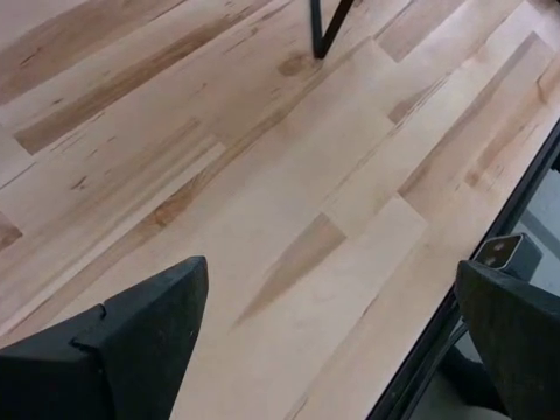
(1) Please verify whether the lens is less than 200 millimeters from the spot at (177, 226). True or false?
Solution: false
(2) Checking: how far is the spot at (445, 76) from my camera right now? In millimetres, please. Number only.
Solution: 412
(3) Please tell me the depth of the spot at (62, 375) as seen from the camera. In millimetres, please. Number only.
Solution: 53
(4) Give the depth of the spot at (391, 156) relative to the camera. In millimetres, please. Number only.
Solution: 362
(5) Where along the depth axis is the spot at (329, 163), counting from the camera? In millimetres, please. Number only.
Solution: 343
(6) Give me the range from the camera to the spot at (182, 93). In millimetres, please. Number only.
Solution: 328
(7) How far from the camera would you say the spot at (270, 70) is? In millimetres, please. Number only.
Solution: 357
